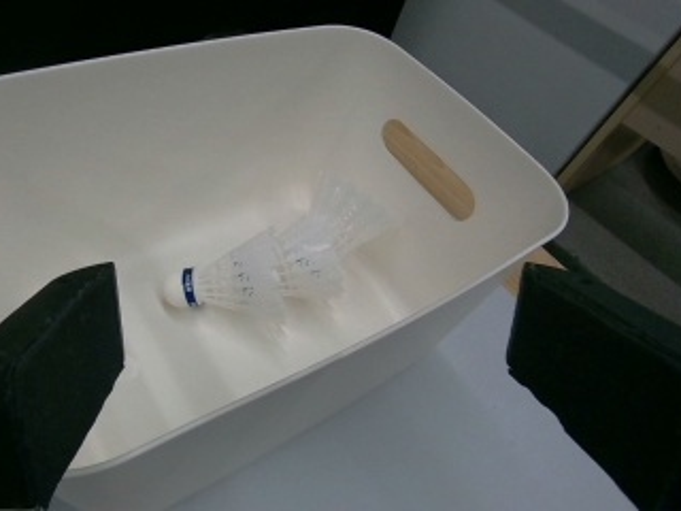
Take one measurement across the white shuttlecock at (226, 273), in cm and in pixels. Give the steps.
Actual span: about 6.4 cm
Opposite edges: (179, 273), (277, 273)
Span in the image = 277 - 179 = 98 px
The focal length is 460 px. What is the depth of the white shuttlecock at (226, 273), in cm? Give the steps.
Distance from the camera = focal length * actual span / span in the image = 460 * 6.4 / 98 = 30.0 cm
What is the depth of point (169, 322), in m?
0.301
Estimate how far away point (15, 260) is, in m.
0.266
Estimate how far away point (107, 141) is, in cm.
25.8
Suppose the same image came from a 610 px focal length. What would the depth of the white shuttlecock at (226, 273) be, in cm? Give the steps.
Distance from the camera = focal length * actual span / span in the image = 610 * 6.4 / 98 = 39.8 cm
